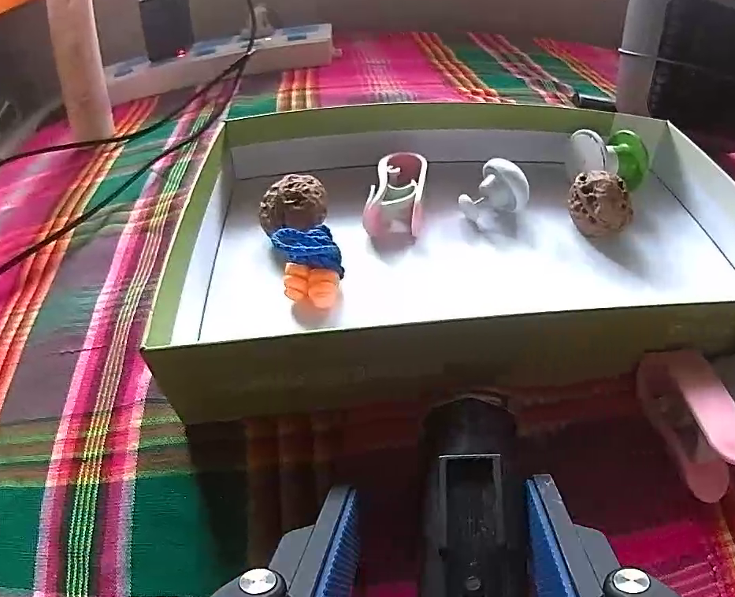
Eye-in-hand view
Question: 7 cm: is pixel [351, 371] farther than that from the camera?
Answer: Yep.

Question: Is pixel [502, 7] more remote from the camera than pixel [205, 146]?
Answer: Yep.

Question: Roughly how far is pixel [197, 587] from pixel [205, 146] in the actual scene? A rough figure will do. Answer in a sentence.
Answer: The distance separating pixel [197, 587] and pixel [205, 146] is roughly 25 cm.

Question: distance camera pixel [60, 345]
A rough figure will do. Answer in a sentence.
Answer: From the lens, pixel [60, 345] is about 17 cm away.

Question: Which sits closer to the camera, pixel [558, 330] or pixel [691, 94], in this frame? Answer in a sentence.
Answer: For pixel [558, 330] versus pixel [691, 94], closer to the camera is pixel [558, 330].

Question: Looking at this photo, what's the depth of pixel [197, 587]? A rough figure will do. Answer in a sentence.
Answer: The depth of pixel [197, 587] is 11 cm.

Question: Quick check: how far is pixel [691, 94] from pixel [502, 7]? A rough figure will do. Answer in a sentence.
Answer: The Euclidean distance from pixel [691, 94] to pixel [502, 7] measures 34 cm.

